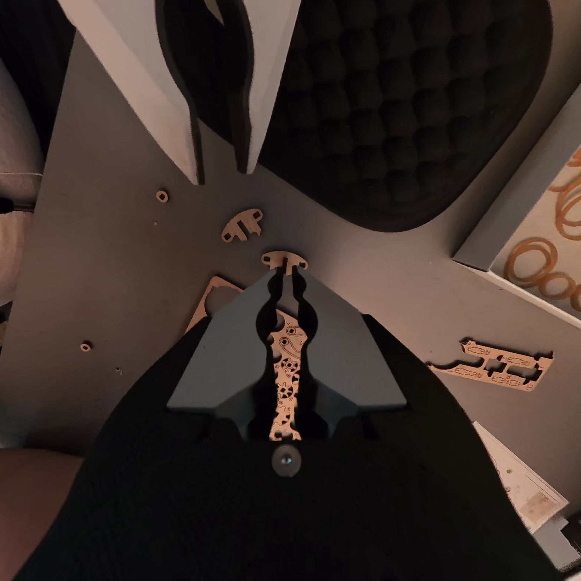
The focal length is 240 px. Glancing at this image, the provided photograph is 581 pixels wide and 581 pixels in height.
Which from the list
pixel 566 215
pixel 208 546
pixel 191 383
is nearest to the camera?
pixel 208 546

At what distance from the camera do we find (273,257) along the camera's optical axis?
0.539 feet

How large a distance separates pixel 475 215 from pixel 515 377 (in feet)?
0.42

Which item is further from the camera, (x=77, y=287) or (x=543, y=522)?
(x=543, y=522)

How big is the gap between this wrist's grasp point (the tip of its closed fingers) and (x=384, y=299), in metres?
0.07

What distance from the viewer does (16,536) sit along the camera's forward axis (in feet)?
0.54

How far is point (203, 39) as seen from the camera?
0.374 ft

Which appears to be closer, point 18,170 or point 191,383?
point 191,383

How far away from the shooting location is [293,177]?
138 mm

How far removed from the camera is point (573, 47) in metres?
0.12

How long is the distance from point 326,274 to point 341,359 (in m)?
0.10

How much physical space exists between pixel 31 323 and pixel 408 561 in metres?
0.27

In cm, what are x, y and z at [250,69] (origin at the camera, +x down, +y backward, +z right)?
(-6.5, -7.2, -1.2)

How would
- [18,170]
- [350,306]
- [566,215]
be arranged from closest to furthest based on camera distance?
[350,306] < [566,215] < [18,170]

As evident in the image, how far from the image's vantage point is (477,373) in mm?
183

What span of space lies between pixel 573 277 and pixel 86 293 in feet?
1.10

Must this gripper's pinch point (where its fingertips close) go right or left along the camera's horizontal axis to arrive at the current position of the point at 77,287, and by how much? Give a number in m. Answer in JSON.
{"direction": "left", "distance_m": 0.154}

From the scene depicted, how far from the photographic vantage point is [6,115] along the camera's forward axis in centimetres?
21.3

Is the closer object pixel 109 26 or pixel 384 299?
pixel 109 26

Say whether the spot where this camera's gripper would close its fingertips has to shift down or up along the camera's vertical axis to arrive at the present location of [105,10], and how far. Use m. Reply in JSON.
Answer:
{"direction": "up", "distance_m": 0.047}

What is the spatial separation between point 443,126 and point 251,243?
0.12 metres

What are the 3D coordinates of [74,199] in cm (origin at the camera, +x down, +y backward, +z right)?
(-5.9, -15.8, -14.0)

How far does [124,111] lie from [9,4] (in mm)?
232

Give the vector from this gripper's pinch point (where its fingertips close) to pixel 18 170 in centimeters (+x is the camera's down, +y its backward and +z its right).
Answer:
(-9.6, -7.0, -24.7)

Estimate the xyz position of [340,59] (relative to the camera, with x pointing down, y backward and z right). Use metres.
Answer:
(-0.109, -0.115, 0.024)

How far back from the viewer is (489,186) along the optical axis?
14.6 centimetres

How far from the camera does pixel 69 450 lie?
0.760ft
